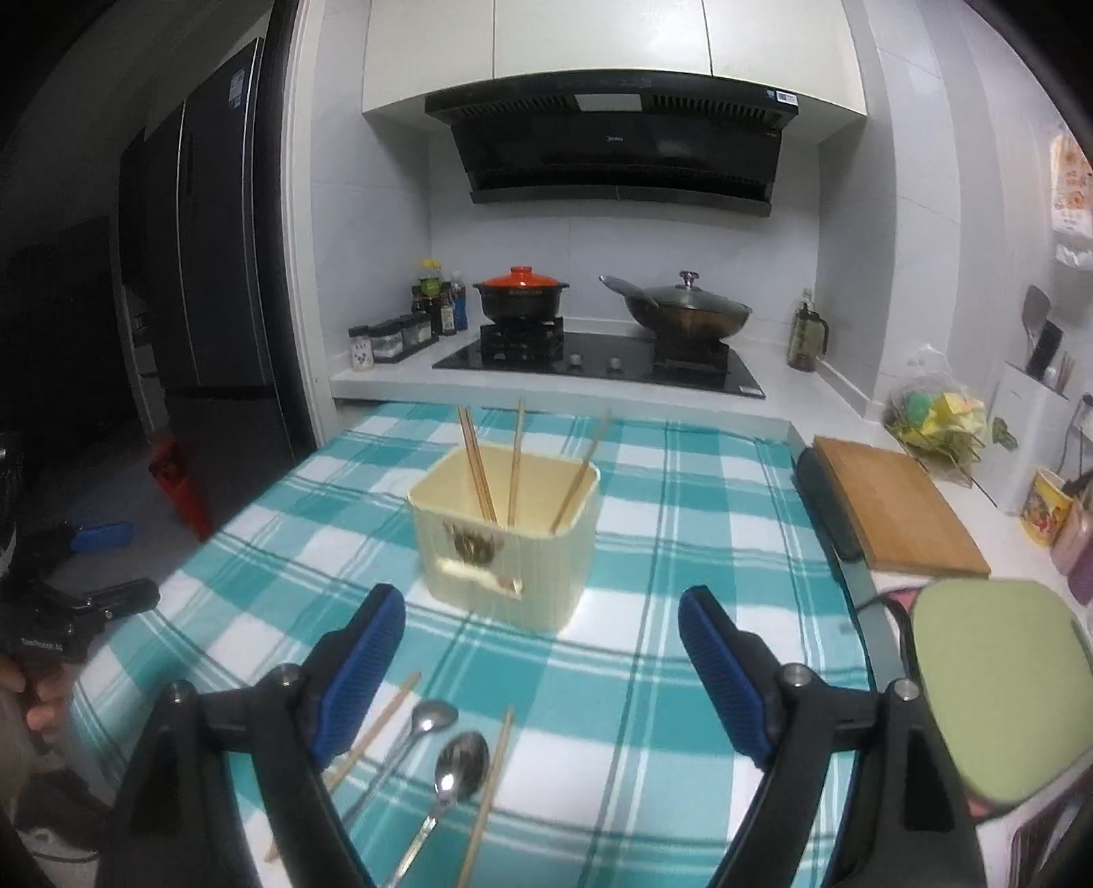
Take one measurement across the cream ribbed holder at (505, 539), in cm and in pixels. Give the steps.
True size ≈ 17.7 cm
Opposite edges: (466, 610), (534, 453)
Apparent size = √((534 - 466)² + (610 - 453)²) = 171 px
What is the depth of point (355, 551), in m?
0.485
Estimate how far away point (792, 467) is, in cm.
64.9
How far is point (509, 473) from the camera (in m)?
0.456
